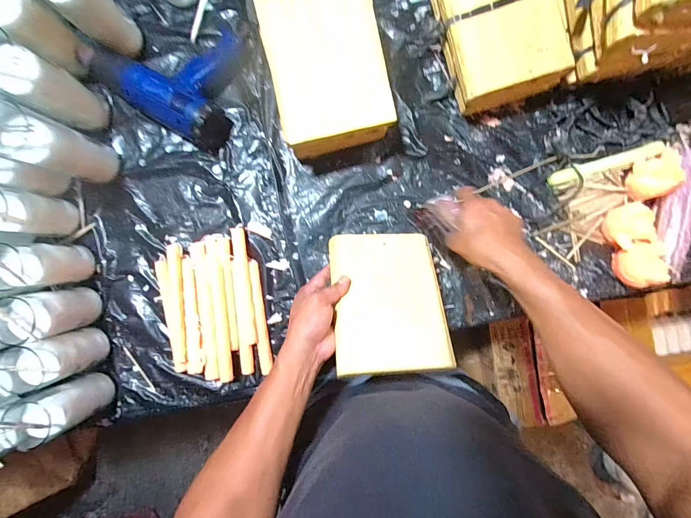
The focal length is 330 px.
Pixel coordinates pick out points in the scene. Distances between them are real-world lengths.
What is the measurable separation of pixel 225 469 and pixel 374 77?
1.734 ft

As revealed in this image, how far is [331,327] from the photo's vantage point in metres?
0.448

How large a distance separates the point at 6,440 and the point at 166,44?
2.149ft

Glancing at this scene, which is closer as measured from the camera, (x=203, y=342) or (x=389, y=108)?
(x=389, y=108)

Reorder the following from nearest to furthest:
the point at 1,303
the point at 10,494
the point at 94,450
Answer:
the point at 1,303 < the point at 10,494 < the point at 94,450

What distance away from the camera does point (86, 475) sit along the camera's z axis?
3.949 feet

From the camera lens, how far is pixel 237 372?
556mm

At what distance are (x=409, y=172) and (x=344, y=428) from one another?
425 millimetres

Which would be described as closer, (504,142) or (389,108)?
(389,108)

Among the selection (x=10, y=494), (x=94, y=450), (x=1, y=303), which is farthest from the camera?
(x=94, y=450)

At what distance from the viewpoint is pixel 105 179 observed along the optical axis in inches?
22.15

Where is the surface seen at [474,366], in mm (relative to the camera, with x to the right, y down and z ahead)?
(415, 345, 1054)

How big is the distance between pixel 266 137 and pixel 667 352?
155.3 cm

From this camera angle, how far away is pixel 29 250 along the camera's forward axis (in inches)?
18.52

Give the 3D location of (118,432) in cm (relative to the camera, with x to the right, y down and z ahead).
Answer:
(-85.7, 65.5, 123.7)

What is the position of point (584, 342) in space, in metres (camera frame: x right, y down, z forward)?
(0.240, 0.085, 0.330)

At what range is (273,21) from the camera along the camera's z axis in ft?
1.540

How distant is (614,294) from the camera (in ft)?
1.874

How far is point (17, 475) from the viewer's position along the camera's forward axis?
937 mm

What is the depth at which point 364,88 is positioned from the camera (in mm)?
480

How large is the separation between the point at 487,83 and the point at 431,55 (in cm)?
13.6

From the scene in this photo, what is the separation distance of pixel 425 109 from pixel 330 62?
0.188 m

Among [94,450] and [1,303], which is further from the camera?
[94,450]
